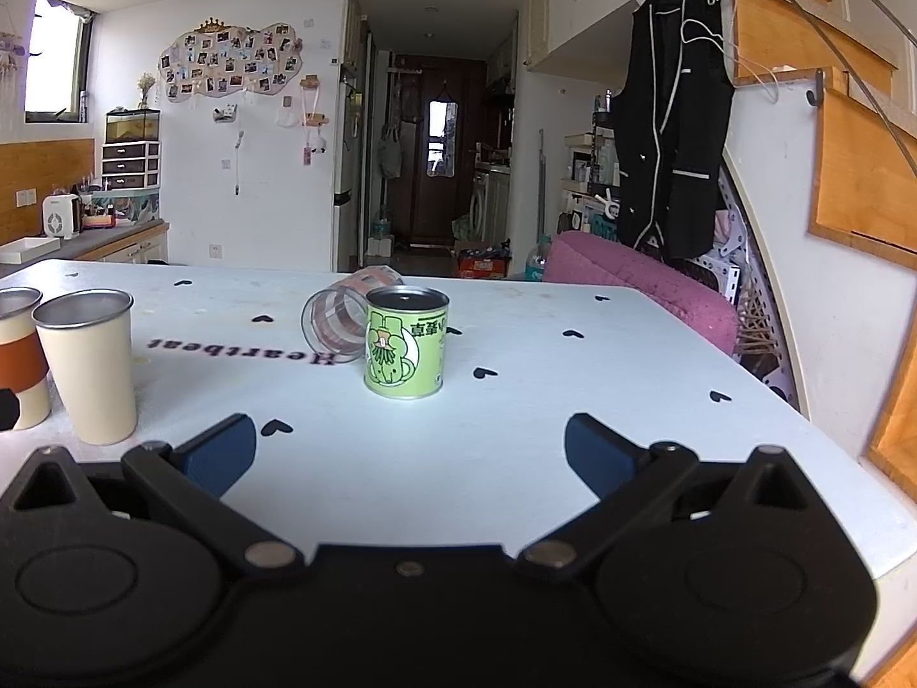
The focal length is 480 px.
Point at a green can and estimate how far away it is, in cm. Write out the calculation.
Pixel: (405, 339)
Opposite edges: (366, 341), (444, 343)
Size in the image = sqrt((444 - 366)^2 + (343 - 341)^2) = 78 px
Real size: about 6.4 cm
Depth = focal length * real size / size in the image = 480 * 6.4 / 78 = 39.4 cm
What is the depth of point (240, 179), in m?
2.51
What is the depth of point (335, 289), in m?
0.46
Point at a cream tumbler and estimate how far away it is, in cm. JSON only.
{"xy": [81, 327], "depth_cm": 24.8}
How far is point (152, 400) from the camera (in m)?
0.35
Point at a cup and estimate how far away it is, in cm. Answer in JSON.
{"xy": [17, 359], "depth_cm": 26.0}
